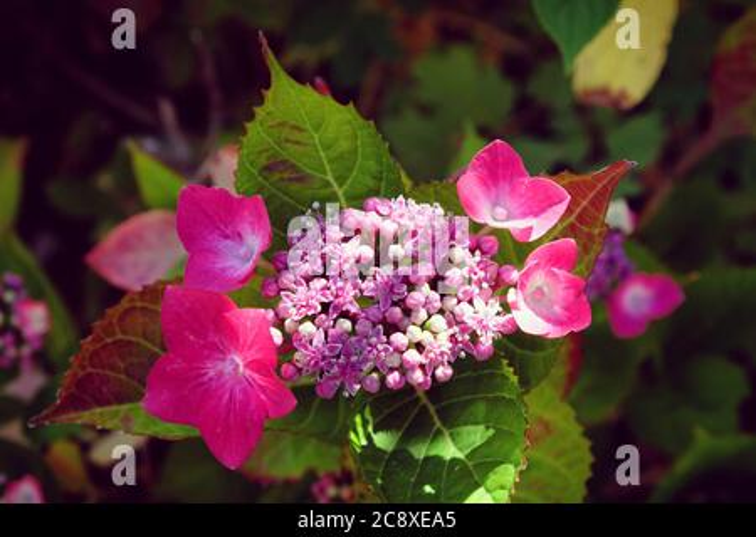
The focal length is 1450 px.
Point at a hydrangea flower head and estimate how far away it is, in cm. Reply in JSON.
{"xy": [402, 297], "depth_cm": 35.7}
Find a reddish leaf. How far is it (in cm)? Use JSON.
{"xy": [116, 371], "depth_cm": 39.3}
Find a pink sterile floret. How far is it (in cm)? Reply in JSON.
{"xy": [217, 373], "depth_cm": 36.2}
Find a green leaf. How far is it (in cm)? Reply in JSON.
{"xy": [311, 151], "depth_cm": 38.3}
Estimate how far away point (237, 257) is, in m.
0.366
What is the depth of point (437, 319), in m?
0.353
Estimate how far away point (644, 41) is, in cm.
50.0
